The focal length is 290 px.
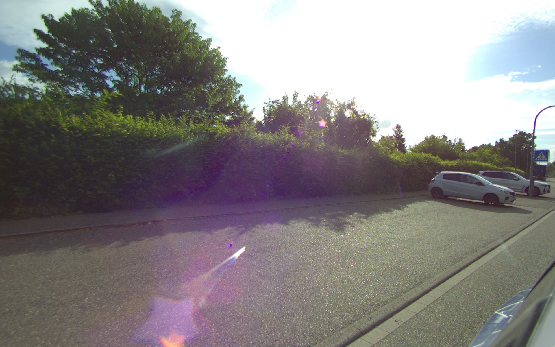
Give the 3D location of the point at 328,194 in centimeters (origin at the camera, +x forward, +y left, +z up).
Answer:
(1315, -252, -108)

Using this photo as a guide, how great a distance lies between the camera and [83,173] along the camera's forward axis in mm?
6999

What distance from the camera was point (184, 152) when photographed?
8.74m

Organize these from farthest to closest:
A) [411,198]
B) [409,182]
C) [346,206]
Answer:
[409,182] → [411,198] → [346,206]

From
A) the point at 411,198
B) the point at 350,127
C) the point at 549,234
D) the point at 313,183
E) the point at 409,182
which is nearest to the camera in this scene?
the point at 549,234

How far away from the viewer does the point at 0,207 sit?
603 centimetres

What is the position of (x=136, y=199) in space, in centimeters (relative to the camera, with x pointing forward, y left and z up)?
(788, 377, -76)

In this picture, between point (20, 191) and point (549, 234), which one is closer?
point (20, 191)

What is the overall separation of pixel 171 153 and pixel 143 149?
816 mm

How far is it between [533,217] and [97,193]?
14138 mm

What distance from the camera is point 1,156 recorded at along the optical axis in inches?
238

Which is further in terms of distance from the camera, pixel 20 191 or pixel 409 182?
pixel 409 182

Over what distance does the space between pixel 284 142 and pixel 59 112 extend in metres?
7.55

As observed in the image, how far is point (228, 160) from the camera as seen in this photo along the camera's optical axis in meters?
9.68

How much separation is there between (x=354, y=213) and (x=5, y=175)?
350 inches

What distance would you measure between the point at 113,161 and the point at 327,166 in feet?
28.2

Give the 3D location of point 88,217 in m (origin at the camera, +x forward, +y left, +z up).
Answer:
(6.46, 4.18, -1.02)

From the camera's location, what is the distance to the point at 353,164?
14.3 meters

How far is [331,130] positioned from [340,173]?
7497mm

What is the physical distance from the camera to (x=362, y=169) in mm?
14754

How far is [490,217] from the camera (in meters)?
10.00

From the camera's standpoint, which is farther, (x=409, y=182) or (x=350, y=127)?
(x=350, y=127)

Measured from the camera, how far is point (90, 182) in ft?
23.2
